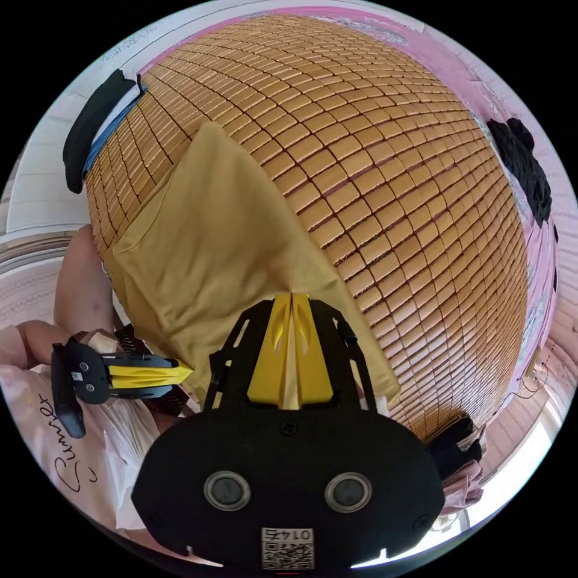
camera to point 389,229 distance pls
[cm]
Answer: 17.3 cm.
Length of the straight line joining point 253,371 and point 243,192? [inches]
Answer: 7.2 in.
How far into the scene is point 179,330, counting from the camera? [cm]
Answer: 21.2 cm.
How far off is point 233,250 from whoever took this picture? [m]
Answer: 0.184 m.
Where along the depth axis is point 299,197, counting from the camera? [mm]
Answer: 169 mm.
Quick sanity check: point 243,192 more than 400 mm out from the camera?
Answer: Nope.
